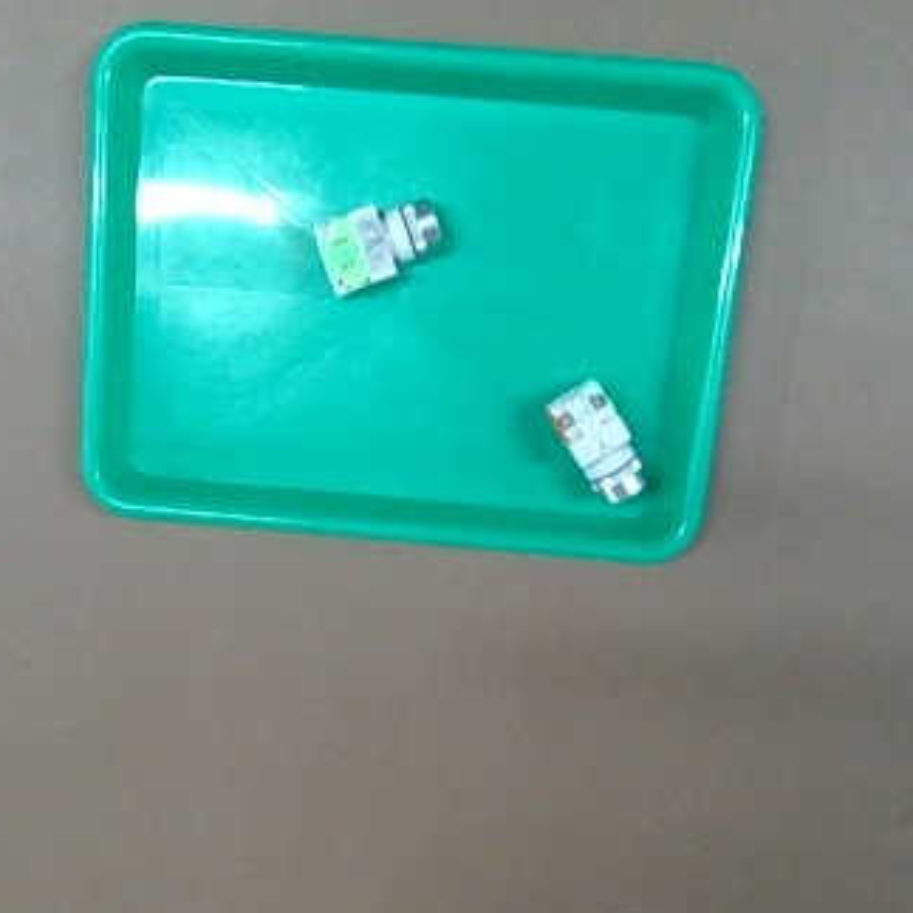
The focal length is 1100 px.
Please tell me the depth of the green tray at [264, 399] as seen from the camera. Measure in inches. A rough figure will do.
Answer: 24 inches, roughly.
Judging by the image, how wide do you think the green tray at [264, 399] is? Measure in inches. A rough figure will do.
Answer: Best guess: 13 inches.
